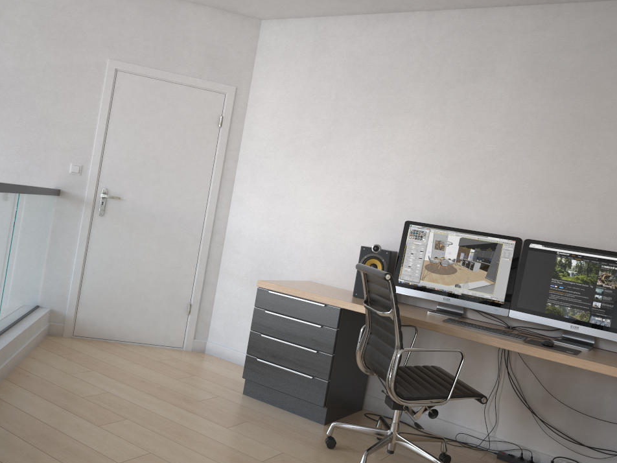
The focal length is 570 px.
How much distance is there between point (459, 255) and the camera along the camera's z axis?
3455 millimetres

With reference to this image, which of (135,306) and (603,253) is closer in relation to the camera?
(603,253)

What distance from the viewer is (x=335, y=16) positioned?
167 inches

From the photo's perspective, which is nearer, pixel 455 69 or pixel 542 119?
pixel 542 119

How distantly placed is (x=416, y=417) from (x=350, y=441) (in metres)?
0.58

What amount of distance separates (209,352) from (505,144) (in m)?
2.73

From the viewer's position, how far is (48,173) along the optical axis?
4319 millimetres

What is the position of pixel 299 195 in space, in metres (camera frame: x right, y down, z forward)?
(-0.07, -0.27, 4.28)

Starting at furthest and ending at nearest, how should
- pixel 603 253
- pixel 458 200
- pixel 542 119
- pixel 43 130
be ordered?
pixel 43 130 > pixel 458 200 > pixel 542 119 > pixel 603 253

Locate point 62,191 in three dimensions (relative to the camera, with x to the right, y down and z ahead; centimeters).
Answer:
(-185, -30, 434)

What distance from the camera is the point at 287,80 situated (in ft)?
14.5

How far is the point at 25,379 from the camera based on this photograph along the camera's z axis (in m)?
3.32

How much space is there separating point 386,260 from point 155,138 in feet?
6.86

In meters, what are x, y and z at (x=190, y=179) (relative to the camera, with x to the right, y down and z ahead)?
(-0.93, -0.41, 4.54)

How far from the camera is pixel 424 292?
3509mm

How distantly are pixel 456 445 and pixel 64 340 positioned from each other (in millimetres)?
2877

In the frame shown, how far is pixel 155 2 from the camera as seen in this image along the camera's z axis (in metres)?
4.42

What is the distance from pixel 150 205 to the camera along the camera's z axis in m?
4.48

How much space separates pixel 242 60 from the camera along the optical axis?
458 centimetres

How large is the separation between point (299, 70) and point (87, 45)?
5.26 feet

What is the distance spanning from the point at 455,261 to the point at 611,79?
1346 millimetres

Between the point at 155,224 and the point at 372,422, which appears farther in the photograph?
the point at 155,224

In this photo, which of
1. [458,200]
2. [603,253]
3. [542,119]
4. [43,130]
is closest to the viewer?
[603,253]
